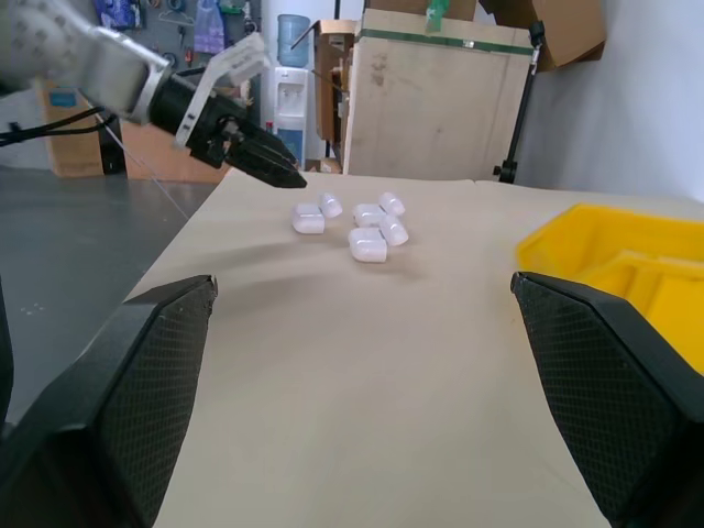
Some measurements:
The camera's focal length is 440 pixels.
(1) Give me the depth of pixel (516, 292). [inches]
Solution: 4.1 inches.
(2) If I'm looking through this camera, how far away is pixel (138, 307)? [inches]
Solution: Depth: 3.0 inches.
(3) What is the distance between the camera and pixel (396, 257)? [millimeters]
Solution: That's 431 millimeters.
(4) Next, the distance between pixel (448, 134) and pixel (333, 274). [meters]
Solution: About 0.749 meters, straight-line.
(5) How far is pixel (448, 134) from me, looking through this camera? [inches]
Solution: 40.0 inches or so.
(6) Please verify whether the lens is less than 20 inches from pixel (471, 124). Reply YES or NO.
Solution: NO
